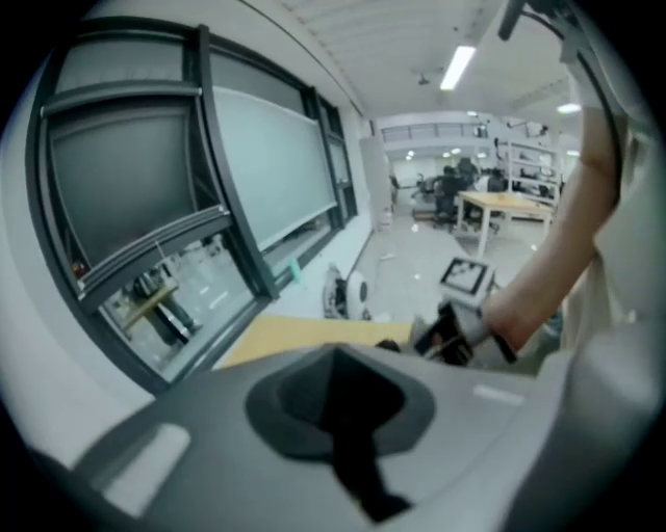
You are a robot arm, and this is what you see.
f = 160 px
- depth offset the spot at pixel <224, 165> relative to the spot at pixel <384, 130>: -12 feet
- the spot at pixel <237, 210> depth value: 3 feet
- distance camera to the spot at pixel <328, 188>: 6 feet
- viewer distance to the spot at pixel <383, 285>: 5 feet
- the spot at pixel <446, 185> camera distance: 7 feet
